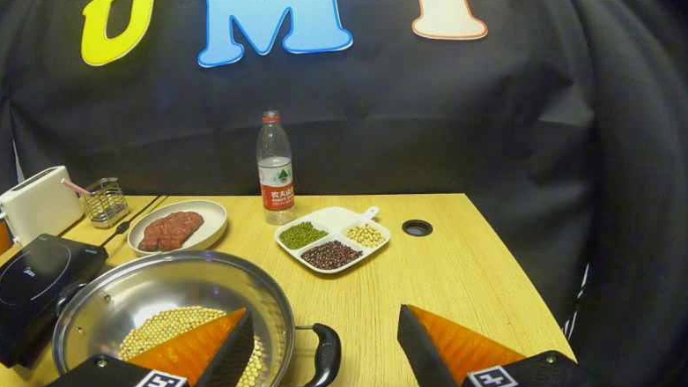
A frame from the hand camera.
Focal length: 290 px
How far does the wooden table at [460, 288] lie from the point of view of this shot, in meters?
0.330 m
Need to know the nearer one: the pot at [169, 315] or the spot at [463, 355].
The spot at [463, 355]
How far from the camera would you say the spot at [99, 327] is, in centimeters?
20.0 cm
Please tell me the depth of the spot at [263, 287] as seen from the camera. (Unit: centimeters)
28.4 cm
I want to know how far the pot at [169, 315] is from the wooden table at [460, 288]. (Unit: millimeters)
374 mm
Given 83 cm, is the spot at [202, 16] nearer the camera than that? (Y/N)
Y
